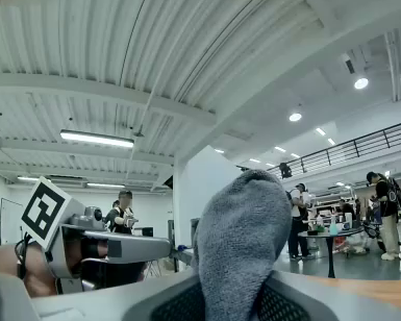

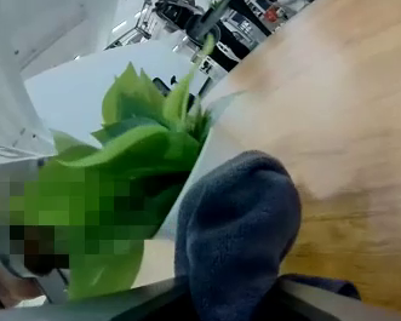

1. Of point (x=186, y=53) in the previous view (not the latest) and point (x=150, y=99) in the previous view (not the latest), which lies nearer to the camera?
point (x=186, y=53) in the previous view (not the latest)
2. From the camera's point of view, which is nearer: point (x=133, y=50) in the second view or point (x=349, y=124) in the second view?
point (x=349, y=124) in the second view
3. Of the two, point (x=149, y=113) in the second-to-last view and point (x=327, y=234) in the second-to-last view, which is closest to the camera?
point (x=327, y=234) in the second-to-last view
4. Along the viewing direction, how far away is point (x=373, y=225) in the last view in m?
0.08
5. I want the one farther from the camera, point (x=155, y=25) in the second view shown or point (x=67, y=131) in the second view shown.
point (x=155, y=25) in the second view shown
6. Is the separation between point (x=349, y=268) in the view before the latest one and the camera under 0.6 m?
no
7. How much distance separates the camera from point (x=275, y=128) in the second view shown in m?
0.26
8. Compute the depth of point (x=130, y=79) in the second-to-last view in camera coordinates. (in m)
1.96
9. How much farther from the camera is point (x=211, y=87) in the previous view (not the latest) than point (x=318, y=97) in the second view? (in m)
1.93
